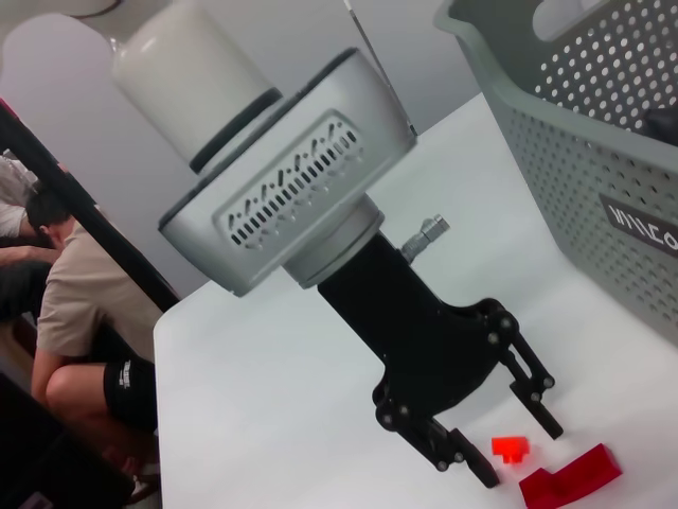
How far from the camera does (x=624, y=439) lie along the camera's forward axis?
34.0cm

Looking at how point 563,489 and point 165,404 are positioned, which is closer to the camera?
point 563,489

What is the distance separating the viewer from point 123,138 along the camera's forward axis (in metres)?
0.761

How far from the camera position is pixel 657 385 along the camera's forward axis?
353 mm

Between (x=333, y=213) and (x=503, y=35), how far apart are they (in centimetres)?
22.9

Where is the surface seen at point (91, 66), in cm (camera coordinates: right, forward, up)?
(-28.0, 71.6, 21.1)

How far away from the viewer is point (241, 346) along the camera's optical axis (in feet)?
1.972

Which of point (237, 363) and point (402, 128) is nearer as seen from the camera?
point (402, 128)

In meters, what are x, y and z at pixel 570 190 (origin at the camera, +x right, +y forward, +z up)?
(0.123, 0.353, 0.037)

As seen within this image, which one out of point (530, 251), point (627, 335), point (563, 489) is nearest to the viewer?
point (563, 489)

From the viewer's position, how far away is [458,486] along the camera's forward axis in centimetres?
37.0

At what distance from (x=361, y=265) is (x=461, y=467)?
160mm

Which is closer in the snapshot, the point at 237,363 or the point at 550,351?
the point at 550,351

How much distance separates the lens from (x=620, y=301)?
388 mm

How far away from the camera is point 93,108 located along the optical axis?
0.737 meters

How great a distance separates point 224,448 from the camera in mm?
503

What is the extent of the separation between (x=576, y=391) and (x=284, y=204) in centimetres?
22.4

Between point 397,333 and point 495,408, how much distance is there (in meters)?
0.126

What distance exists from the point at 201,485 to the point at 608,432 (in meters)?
0.295

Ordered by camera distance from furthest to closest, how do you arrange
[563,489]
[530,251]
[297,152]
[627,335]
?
[530,251] > [627,335] > [563,489] > [297,152]

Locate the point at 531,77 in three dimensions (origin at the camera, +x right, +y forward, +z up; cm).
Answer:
(12.5, 43.6, 12.1)

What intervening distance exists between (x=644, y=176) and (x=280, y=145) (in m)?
0.152

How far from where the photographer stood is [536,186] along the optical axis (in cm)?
40.7
